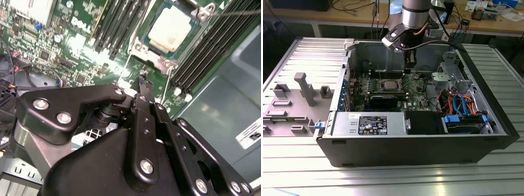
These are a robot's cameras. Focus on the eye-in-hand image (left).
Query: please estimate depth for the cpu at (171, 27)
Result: 0.196 metres
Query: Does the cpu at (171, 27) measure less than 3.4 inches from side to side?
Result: yes
